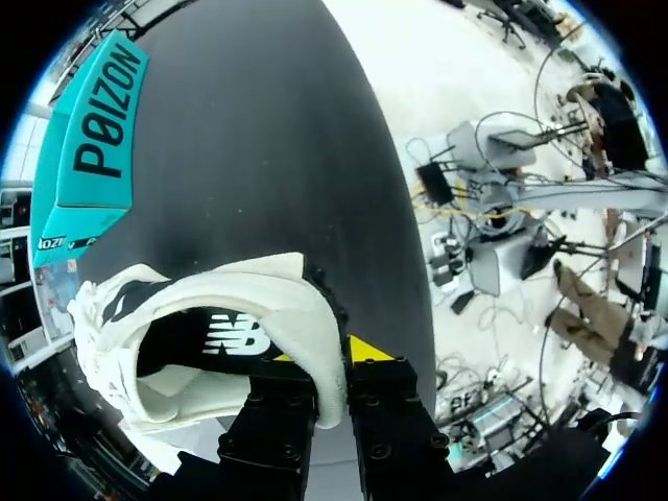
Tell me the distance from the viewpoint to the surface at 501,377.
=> Approximately 115.5 cm
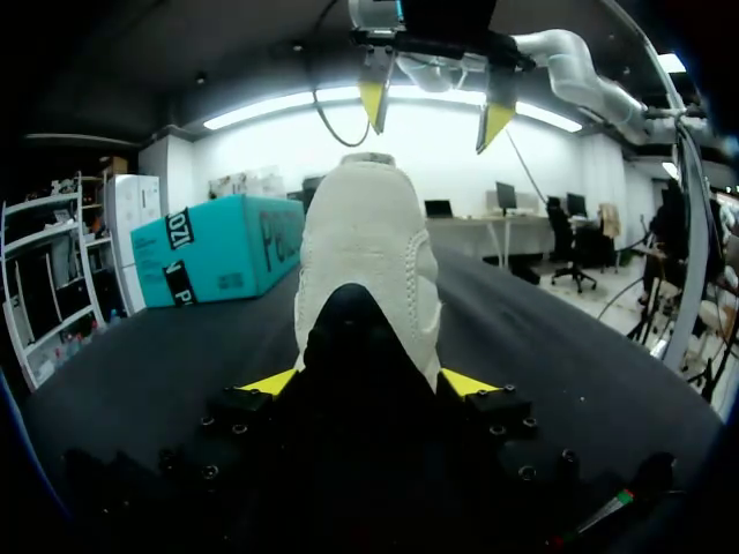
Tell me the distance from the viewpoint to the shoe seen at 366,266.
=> Approximately 8.8 cm
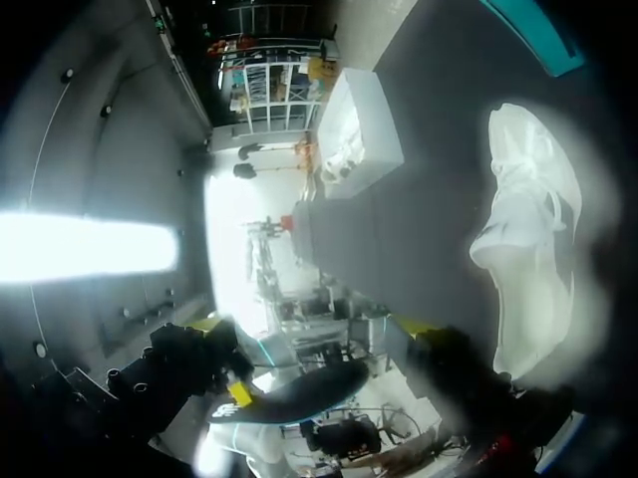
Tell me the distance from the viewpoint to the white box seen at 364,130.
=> Approximately 40.4 cm
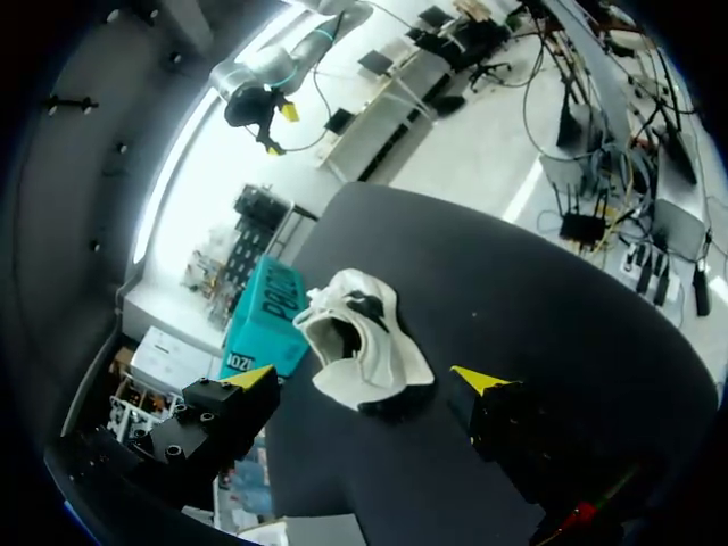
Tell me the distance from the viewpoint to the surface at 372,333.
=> Approximately 25.0 cm
